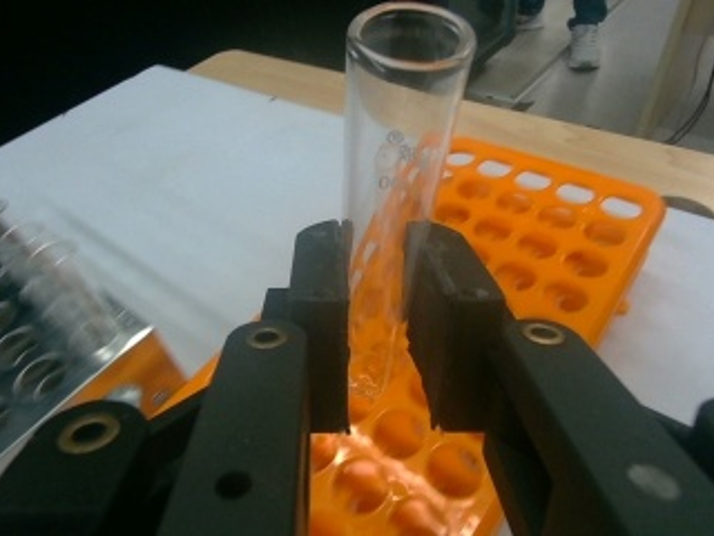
depth at point x=483, y=56 (millimeters): 1807
range to point x=697, y=155 (millimeters): 370
point x=132, y=427 distance from viewpoint (millimeters): 59
